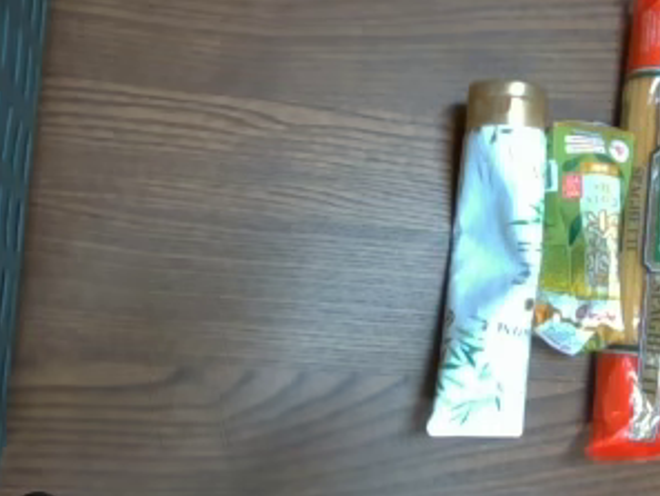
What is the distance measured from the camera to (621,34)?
477 millimetres

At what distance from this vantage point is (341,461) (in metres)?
0.43

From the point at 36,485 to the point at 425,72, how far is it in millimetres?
334

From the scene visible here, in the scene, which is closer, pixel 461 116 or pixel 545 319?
pixel 545 319

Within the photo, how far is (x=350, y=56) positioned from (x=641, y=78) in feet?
0.62

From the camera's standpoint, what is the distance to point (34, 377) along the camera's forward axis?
42.8cm

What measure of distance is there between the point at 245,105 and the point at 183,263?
0.336 ft

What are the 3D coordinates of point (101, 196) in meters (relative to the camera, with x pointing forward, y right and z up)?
(0.442, -0.130, 0.029)

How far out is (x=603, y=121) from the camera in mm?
469

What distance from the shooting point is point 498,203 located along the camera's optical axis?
16.15 inches

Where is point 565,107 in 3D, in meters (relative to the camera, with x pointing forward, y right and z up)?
(0.468, 0.157, 0.094)

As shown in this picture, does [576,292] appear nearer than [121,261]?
Yes

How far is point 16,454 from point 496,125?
326 millimetres

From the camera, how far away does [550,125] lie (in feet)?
1.53

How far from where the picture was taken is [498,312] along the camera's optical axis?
1.316 ft

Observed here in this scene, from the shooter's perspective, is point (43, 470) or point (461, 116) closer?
point (43, 470)

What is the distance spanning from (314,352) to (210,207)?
0.11m

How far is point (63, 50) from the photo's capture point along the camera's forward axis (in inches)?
17.76

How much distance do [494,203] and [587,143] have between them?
70mm

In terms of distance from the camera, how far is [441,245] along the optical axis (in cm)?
45.1

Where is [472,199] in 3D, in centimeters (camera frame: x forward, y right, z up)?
(42.6, 8.6, 2.9)
